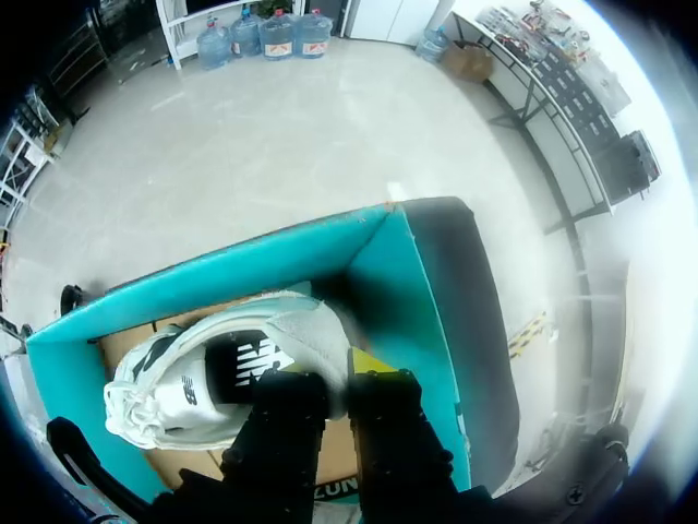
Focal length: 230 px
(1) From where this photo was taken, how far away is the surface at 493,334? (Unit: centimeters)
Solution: 28.0 cm
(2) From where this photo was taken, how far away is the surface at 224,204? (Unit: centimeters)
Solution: 101.0 cm
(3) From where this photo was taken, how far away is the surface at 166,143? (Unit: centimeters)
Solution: 100.5 cm
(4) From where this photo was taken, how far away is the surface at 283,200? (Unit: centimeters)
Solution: 106.7 cm
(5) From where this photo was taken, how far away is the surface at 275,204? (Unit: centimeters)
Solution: 105.5 cm
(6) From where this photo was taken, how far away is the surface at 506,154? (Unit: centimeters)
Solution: 147.2 cm
